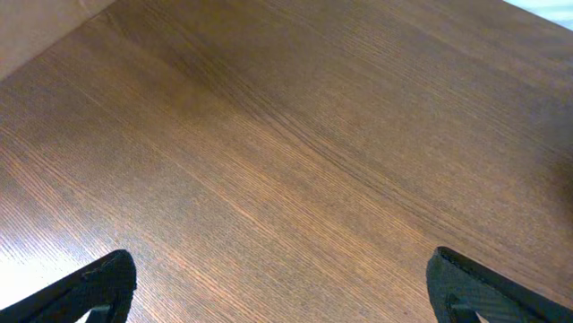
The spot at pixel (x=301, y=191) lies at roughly 32.5 centimeters from the camera.
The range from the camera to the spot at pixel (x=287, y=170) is 33.4 centimeters.
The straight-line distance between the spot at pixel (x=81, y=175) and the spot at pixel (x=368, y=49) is 39.9 centimeters.
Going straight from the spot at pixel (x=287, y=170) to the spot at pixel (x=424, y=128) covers 18.2 centimeters.
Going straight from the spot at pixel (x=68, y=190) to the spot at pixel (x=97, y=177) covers 3.1 centimeters.
